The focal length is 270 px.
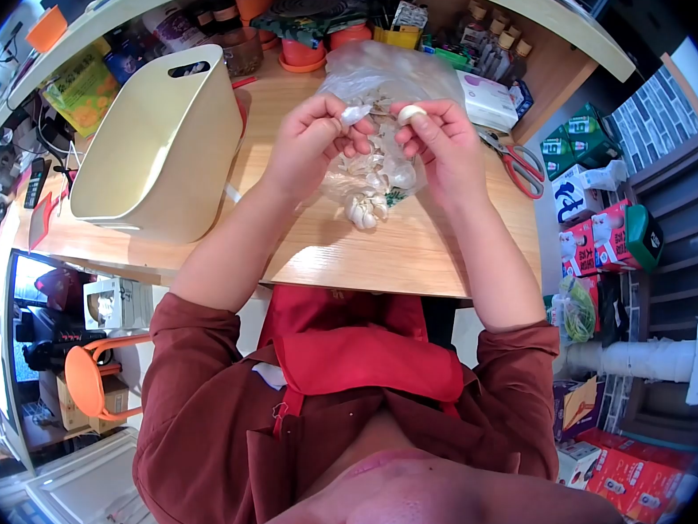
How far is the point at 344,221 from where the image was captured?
35.2 centimetres

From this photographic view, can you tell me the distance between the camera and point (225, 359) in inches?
9.75

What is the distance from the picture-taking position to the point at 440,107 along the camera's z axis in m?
0.22

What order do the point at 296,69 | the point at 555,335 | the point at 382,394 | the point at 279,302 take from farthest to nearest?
1. the point at 279,302
2. the point at 296,69
3. the point at 555,335
4. the point at 382,394

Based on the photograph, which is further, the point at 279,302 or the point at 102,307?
the point at 102,307

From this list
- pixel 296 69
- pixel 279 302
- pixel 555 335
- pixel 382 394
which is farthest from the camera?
pixel 279 302

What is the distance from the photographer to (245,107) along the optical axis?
0.38 metres

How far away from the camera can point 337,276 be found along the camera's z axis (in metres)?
0.34

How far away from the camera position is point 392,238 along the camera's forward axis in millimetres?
352

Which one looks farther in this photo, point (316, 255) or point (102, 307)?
point (102, 307)

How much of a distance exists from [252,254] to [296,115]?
0.494ft

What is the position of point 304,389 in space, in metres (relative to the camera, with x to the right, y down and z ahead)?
(-0.041, 0.119, 0.233)

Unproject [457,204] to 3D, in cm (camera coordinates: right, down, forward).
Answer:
(11.3, -6.0, 26.4)

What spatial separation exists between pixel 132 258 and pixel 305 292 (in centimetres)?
35.3

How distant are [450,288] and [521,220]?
0.17m

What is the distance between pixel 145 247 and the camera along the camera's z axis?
0.34 m

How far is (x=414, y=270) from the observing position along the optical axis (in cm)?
34.6

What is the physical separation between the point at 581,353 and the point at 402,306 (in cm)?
114.7

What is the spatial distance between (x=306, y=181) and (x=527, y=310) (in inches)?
11.32

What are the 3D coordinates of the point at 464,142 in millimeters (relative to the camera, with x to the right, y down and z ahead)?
(112, -116, 229)

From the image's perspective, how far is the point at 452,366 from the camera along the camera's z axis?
11.76 inches

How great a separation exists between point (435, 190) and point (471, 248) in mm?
76
